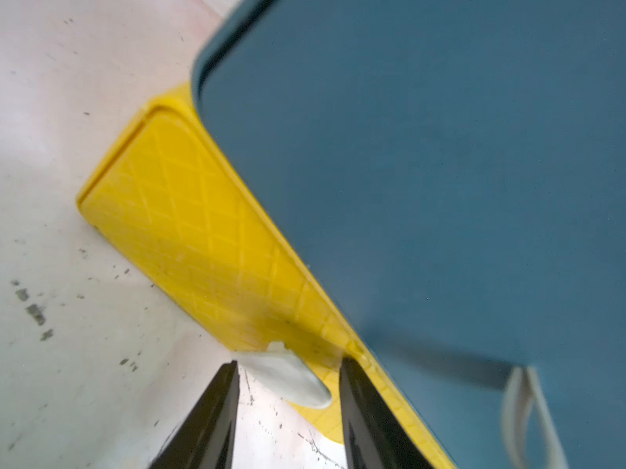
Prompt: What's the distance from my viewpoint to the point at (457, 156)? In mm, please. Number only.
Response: 39

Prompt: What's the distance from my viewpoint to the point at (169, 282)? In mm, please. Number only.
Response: 95

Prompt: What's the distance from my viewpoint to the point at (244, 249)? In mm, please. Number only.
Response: 68

